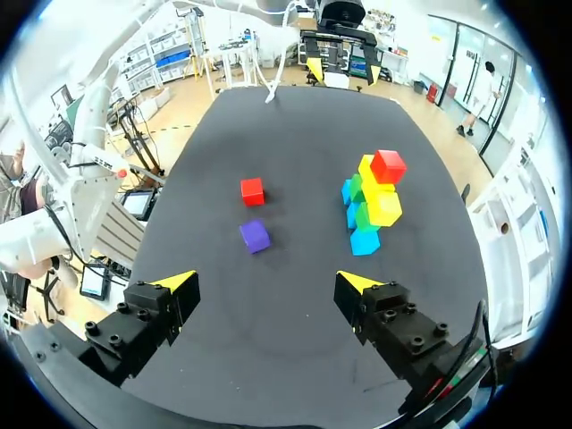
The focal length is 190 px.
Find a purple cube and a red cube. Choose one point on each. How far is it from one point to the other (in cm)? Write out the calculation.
Purple cube: at (253, 231), depth ≈ 23.5 cm
Red cube: at (251, 187), depth ≈ 27.8 cm
Offset across the image ≈ 6.1 cm
Depth offset = 27.8 - 23.5 = 4.3 cm
Total distance = sqrt(offset across the image^2 + depth offset^2) = sqrt(6.1^2 + 4.3^2) = 7.5 cm
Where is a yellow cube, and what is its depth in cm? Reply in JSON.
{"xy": [384, 210], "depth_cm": 18.0}
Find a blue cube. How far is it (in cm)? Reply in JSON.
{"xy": [366, 241], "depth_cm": 22.1}
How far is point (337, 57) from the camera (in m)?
1.72
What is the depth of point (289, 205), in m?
0.29
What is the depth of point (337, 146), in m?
0.37
